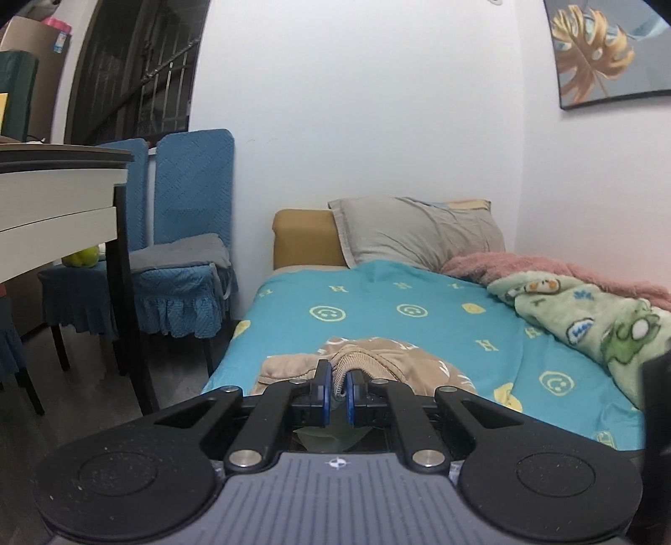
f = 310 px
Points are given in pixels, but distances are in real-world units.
| distance pixel (220, 127) to pixel (171, 439) | 134.3 centimeters |
| grey pillow (x, y) | (420, 230) |
| pink blanket pixel | (545, 268) |
| pixel of the green cartoon blanket | (587, 318) |
| tan headboard block position in the image | (303, 236) |
| pixel (85, 429)–pixel (194, 132) distance | 116.7 centimeters |
